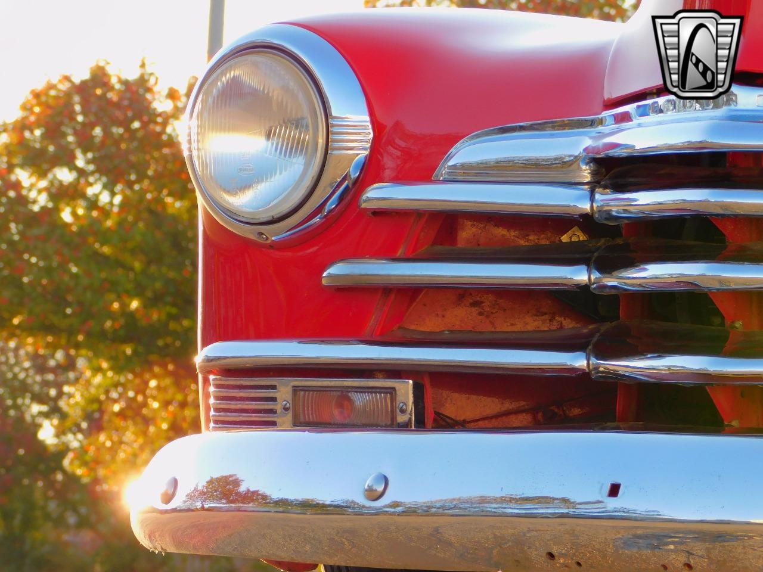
the point at (449, 190) depth from viewpoint: 151 centimeters
the chrome trim ring seen at (338, 121) camera range: 155 centimeters
depth of the point at (279, 374): 160 centimeters
the chrome trim ring seen at (338, 121) to the chrome grille bar seen at (391, 358) dist: 25 centimeters
the chrome grille bar seen at (391, 358) depth value: 151 centimeters
